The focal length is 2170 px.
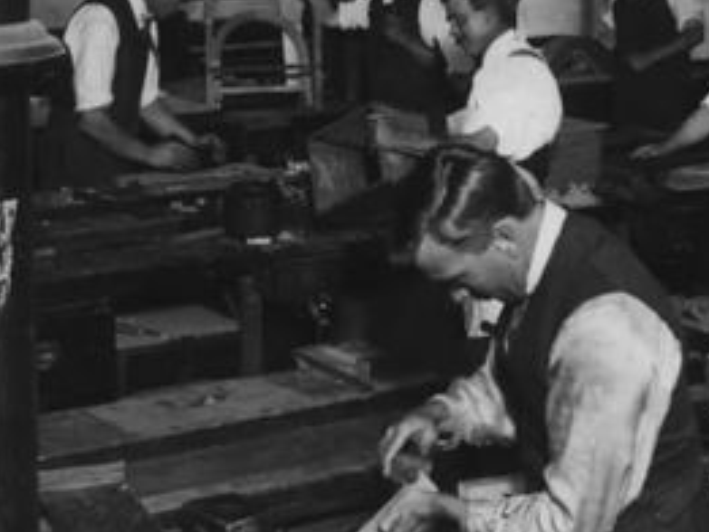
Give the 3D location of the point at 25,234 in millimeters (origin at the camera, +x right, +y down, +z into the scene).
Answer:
(-585, -55, 3837)

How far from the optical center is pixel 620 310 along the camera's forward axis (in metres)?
3.66

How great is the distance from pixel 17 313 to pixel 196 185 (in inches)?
144

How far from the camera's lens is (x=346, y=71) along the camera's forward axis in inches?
446

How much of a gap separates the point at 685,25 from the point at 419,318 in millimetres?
3884

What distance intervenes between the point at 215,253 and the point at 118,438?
1968mm

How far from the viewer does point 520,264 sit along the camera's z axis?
3.75 metres

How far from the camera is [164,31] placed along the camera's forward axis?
43.0ft

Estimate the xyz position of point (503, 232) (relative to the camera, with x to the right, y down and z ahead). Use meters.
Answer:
(0.25, -0.06, 3.70)

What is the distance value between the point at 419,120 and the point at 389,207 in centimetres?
48

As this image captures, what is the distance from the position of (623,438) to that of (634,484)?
109 mm

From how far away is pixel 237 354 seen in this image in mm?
6956

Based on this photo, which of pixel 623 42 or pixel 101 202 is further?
pixel 623 42

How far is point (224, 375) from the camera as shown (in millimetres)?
7047

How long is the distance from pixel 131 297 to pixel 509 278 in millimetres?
3651

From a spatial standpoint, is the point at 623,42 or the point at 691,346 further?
the point at 623,42

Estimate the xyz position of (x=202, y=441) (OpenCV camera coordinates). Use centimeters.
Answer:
(-34, 39, 482)

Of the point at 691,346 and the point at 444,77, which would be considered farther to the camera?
the point at 444,77

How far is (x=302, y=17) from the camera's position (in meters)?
10.9

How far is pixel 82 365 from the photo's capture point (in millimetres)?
6293

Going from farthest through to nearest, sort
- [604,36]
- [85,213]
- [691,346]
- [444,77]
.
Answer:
[604,36], [444,77], [85,213], [691,346]

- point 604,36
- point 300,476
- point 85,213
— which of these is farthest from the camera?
point 604,36

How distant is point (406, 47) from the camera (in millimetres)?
10066
